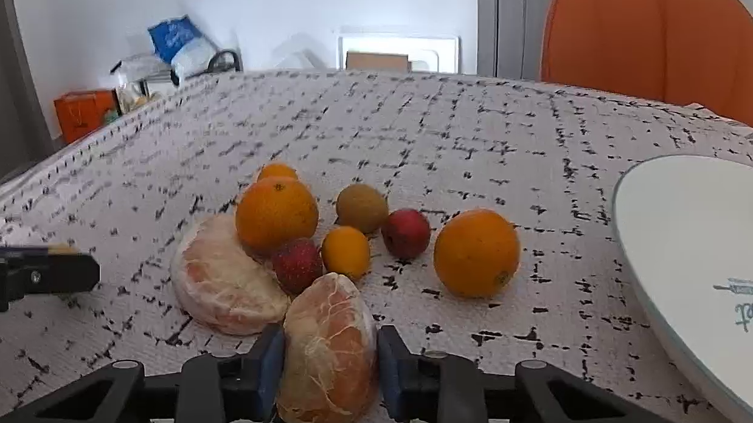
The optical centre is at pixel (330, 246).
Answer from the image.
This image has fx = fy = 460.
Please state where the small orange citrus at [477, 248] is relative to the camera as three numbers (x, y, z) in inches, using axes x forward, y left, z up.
[7.0, -2.3, -0.4]
